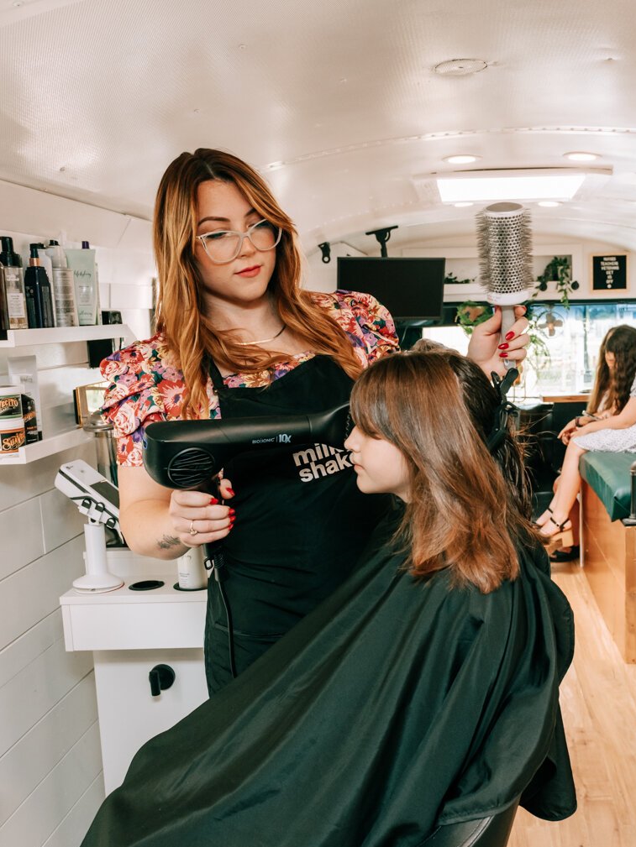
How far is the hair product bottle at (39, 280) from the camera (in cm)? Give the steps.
Edge pixels: (33, 244), (41, 327)
Physical span ≈ 20.6 cm
Span in the image = √((41 - 33)² + (327 - 244)²) = 83 px
Focal length ≈ 930 px
Depth = focal length × physical span / span in the image = 930 × 20.6 / 83 = 230.8 cm
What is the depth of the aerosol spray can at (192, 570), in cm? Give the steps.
Edge pixels: (192, 547), (192, 590)
Physical span ≈ 11.6 cm
Span in the image = 590 - 547 = 43 px
Depth = focal length × physical span / span in the image = 930 × 11.6 / 43 = 250.9 cm
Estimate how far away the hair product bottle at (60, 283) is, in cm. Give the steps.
Edge pixels: (56, 240), (66, 326)
Physical span ≈ 22.4 cm
Span in the image = √((66 - 56)² + (326 - 240)²) = 87 px
Depth = focal length × physical span / span in the image = 930 × 22.4 / 87 = 239.4 cm
